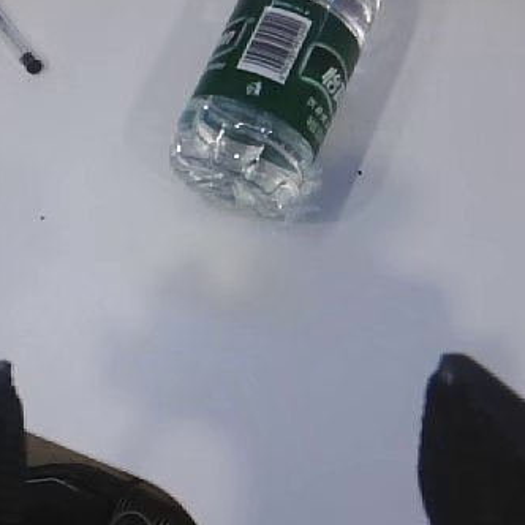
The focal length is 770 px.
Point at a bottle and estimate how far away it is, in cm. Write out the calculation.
Pixel: (255, 124)
Edge pixels: (232, 18), (355, 61)
Size in pixels = √((355 - 232)² + (61 - 18)²) = 130 px
Physical size ≈ 5.7 cm
Depth = focal length × physical size / size in pixels = 770 × 5.7 / 130 = 33.8 cm
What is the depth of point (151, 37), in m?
0.403
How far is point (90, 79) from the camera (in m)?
0.401
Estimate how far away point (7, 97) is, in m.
0.406
